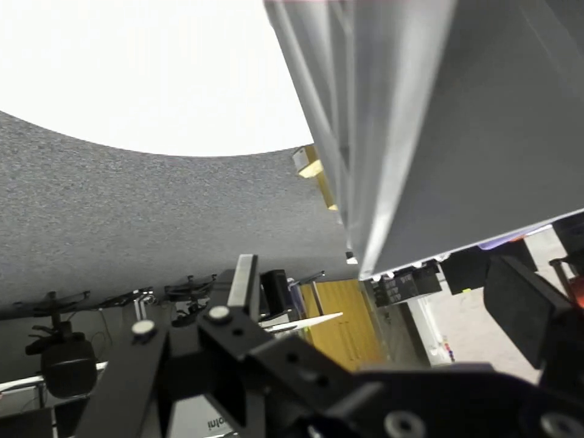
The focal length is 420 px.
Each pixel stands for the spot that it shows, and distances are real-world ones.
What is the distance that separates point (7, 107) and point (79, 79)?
128 millimetres

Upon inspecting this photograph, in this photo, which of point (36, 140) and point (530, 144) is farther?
point (36, 140)

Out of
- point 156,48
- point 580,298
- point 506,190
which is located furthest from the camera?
point 580,298

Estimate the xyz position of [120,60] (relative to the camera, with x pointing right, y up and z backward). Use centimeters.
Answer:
(-26.5, 24.4, -64.0)

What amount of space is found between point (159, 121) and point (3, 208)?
2022 millimetres

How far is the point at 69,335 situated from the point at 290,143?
146.88 inches

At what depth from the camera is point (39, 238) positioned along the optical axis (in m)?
2.753

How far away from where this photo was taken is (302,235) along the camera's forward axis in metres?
4.367

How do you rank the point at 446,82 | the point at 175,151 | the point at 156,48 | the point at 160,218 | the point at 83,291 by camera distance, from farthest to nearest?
the point at 83,291
the point at 160,218
the point at 175,151
the point at 156,48
the point at 446,82

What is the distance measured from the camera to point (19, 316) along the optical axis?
3972mm

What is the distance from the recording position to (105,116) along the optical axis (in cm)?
74.4

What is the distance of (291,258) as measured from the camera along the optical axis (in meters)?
5.210

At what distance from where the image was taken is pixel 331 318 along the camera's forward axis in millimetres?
6925

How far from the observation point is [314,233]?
14.616 ft

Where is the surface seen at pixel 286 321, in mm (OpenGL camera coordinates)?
(-86, -1516, -6154)

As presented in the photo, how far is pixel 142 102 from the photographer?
0.739 m

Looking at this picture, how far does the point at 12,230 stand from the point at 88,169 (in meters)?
0.806

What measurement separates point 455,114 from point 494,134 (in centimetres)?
5.6

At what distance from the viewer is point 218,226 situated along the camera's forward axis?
3474mm

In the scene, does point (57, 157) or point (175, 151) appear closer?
point (175, 151)

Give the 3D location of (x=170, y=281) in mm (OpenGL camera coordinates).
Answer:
(-1340, -689, -4587)

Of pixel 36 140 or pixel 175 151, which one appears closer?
pixel 175 151

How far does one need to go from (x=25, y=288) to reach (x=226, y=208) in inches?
75.09
